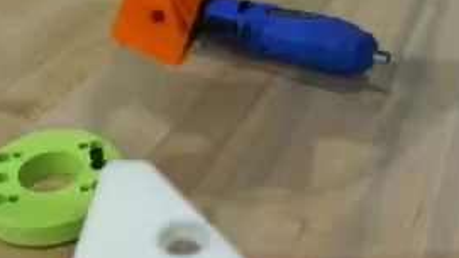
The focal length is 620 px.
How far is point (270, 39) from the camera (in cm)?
50.9
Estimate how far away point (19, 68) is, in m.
0.506
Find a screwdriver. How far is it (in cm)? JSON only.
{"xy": [307, 39], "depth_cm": 49.7}
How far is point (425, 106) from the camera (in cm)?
48.6
